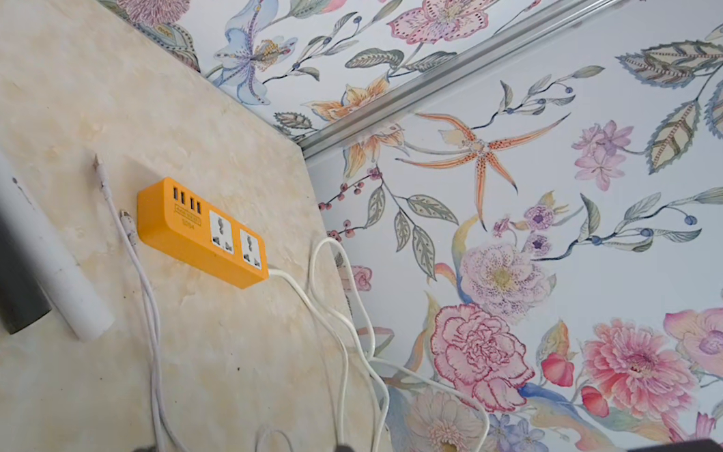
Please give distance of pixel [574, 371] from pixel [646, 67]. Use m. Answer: 0.428 m.
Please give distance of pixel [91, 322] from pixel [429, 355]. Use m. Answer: 0.637 m.
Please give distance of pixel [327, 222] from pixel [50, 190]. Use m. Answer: 0.644 m.
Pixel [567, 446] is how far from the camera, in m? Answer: 0.746 m.
